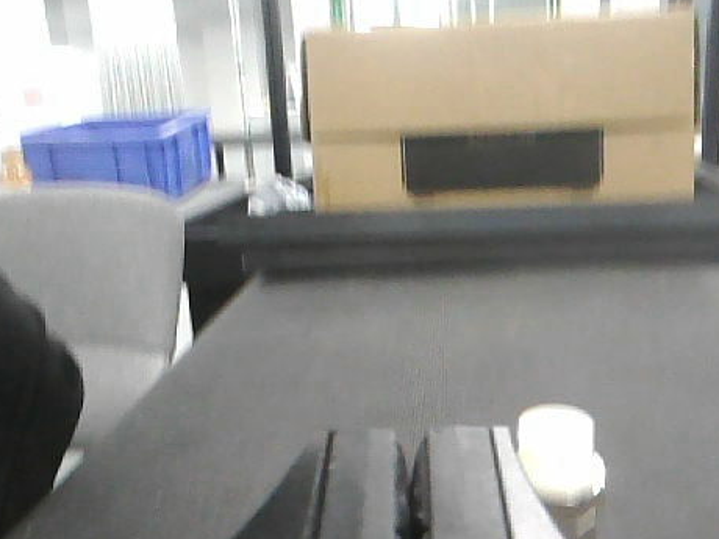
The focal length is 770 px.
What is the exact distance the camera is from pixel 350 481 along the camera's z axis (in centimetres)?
9.0

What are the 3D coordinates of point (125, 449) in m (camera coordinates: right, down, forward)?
(-0.159, 0.122, 0.539)

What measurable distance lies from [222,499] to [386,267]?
1.568 feet

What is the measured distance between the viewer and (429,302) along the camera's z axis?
793 mm

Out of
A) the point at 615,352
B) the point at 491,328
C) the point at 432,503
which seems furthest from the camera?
the point at 491,328

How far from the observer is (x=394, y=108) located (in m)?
0.905

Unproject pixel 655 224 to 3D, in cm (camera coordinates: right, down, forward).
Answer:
(34.3, -5.3, 88.3)

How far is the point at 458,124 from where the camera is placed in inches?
35.97

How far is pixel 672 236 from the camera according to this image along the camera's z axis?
2.858 feet

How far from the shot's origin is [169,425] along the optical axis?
1.862 feet

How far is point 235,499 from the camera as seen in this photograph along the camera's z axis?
0.467 meters

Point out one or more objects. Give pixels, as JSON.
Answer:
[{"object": "valve", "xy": [561, 463]}]

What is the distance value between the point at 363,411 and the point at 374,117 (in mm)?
464

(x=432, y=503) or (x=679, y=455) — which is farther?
(x=679, y=455)

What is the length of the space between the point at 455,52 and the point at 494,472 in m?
0.841

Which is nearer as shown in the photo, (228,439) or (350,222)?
(228,439)

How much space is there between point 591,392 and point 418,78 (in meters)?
0.467

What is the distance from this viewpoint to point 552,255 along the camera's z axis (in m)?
0.896
